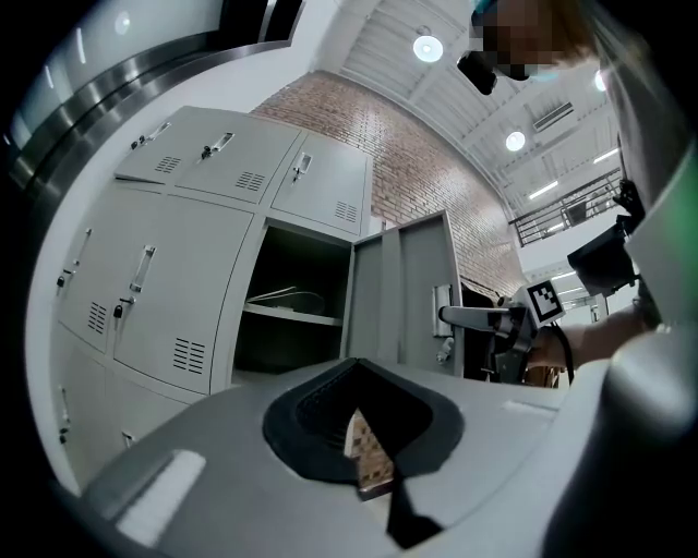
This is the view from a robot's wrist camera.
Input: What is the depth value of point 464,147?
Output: 2.849m
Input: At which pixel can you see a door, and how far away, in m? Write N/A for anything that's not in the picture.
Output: 404,295, 0.322m
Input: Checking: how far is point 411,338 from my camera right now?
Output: 0.286m
